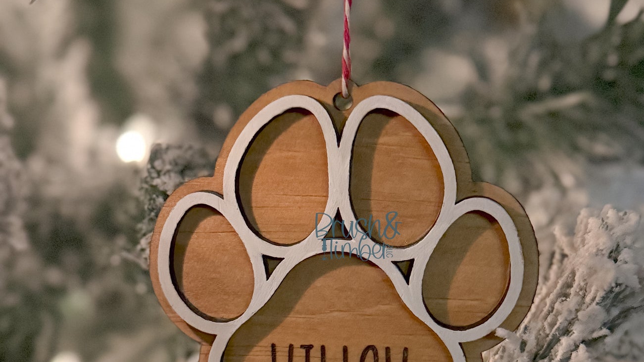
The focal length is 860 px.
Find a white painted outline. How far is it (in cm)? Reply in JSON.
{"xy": [315, 247], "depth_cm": 20.9}
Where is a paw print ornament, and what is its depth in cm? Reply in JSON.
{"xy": [342, 270], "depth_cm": 21.2}
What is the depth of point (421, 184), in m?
0.210
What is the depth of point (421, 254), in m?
0.209
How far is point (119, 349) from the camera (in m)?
0.290
